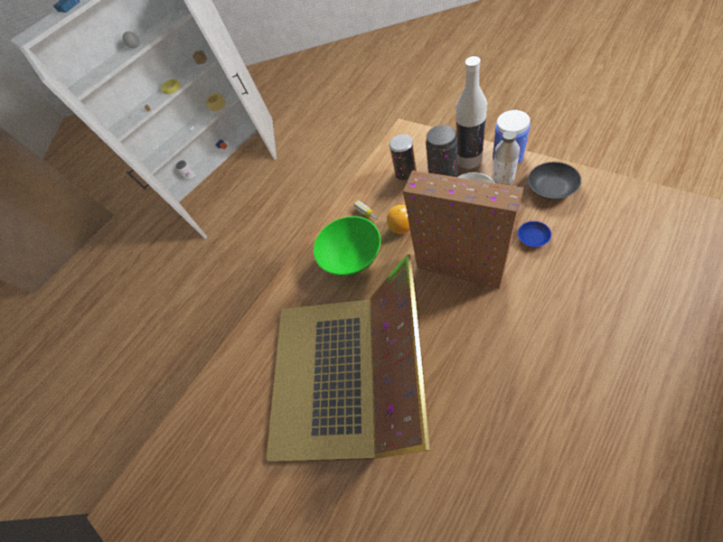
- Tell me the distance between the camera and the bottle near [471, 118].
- 0.927 m.
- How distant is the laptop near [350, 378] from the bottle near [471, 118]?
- 0.701 m.
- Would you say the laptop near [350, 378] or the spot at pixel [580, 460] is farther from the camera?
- The laptop near [350, 378].
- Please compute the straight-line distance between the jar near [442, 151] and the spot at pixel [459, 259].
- 0.308 m.
